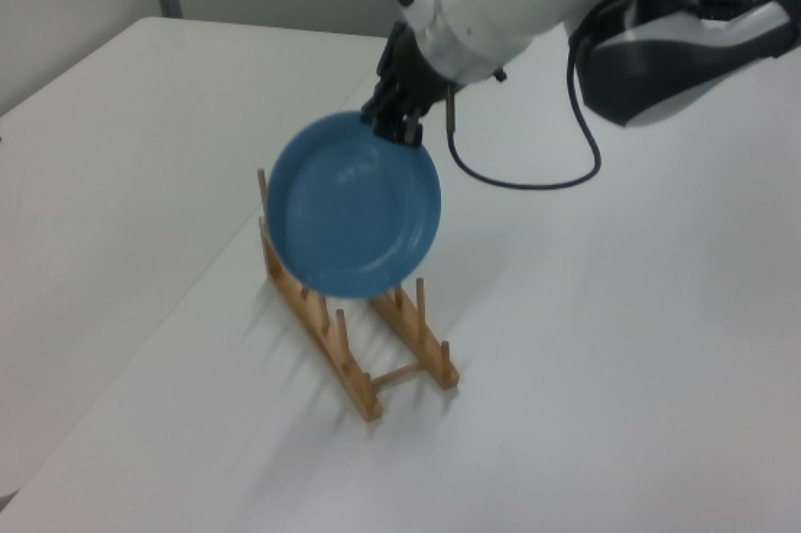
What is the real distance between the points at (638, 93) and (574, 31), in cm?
7.5
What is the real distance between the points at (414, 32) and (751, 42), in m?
0.26
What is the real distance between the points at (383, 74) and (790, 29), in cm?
35.5
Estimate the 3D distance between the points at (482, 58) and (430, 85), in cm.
7.5
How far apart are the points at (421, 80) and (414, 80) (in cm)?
0.8
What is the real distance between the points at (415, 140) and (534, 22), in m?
0.20
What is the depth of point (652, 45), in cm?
64.8
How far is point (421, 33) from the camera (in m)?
0.72
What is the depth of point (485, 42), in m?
0.68
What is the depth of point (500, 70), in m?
0.74
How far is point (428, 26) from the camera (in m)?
0.71
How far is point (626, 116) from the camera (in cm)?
67.9
